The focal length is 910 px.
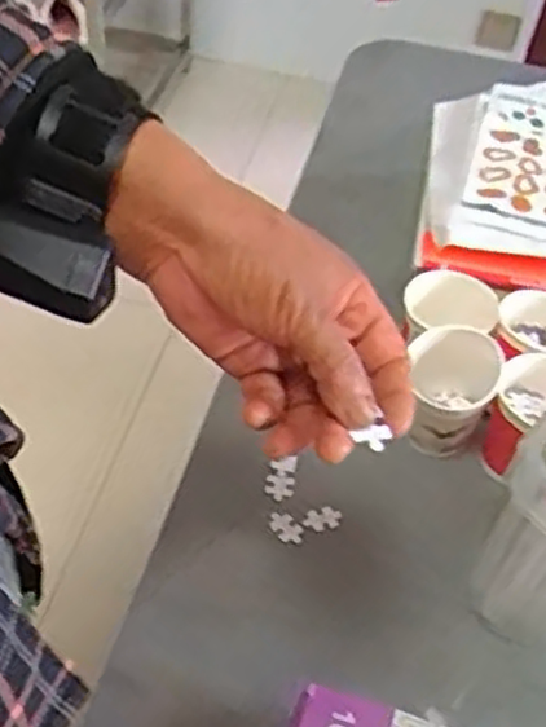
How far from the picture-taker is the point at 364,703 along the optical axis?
0.523m

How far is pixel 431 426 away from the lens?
66.8 centimetres

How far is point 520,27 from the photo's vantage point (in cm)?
189.5

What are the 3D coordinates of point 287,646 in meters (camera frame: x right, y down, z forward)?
(0.010, 0.194, 0.604)

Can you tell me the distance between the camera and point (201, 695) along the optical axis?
0.569 meters

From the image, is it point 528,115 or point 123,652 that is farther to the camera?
point 528,115

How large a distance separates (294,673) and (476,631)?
13.1cm

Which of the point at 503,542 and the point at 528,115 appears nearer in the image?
the point at 503,542

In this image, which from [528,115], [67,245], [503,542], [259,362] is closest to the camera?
[67,245]

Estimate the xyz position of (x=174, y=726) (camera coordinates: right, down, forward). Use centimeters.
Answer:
(-6.3, 23.1, 55.0)

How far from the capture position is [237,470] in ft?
2.247

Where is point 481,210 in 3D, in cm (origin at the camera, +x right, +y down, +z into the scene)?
(16.1, -11.6, 74.4)

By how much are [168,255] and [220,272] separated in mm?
25

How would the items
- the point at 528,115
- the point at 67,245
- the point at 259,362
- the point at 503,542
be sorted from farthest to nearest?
the point at 528,115, the point at 503,542, the point at 259,362, the point at 67,245

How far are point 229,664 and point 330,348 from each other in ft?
0.967

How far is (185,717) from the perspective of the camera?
0.555 metres

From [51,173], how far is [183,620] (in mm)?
342

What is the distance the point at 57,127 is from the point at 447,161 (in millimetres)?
477

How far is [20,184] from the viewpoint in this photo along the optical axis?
1.233 feet

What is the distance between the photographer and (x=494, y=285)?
2.447 feet

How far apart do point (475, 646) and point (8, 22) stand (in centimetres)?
47.1

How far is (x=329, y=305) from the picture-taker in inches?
15.19
